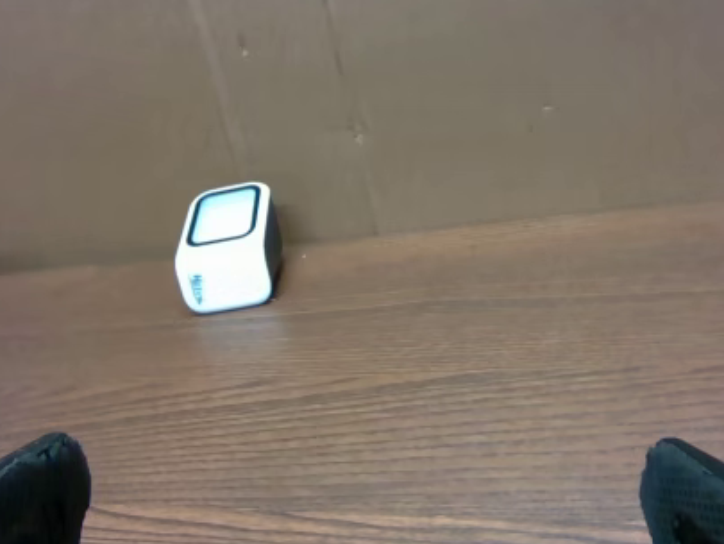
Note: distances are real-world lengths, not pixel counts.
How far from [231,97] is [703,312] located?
19.39 inches

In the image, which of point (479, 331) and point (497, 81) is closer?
point (479, 331)

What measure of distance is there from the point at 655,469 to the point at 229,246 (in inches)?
19.36

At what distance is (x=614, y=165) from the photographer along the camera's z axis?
566mm

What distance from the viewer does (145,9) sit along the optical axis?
600 millimetres

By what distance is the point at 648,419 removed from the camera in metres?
0.333

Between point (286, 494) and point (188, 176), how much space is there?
0.450 metres

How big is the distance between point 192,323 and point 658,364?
15.87 inches

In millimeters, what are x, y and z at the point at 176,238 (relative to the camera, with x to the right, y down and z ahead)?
(-235, -42, 735)

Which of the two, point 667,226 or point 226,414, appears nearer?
point 226,414

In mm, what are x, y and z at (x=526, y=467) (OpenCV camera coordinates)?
(91, 108, 323)

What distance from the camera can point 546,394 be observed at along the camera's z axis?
1.218ft

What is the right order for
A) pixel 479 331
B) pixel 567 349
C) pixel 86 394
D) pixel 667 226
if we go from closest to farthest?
1. pixel 567 349
2. pixel 479 331
3. pixel 86 394
4. pixel 667 226

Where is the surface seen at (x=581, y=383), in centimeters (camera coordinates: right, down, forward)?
(14.1, 7.1, 37.2)

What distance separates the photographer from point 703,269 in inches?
17.93

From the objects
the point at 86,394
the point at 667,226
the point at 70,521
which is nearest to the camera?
the point at 70,521

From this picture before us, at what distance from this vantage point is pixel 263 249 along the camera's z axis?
0.547 metres

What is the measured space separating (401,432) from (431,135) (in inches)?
13.08

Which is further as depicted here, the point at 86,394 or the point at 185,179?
the point at 185,179

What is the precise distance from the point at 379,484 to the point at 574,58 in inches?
16.43

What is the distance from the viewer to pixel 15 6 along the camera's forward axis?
0.636m

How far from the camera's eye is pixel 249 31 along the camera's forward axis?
0.586 meters

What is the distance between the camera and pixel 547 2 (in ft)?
1.676
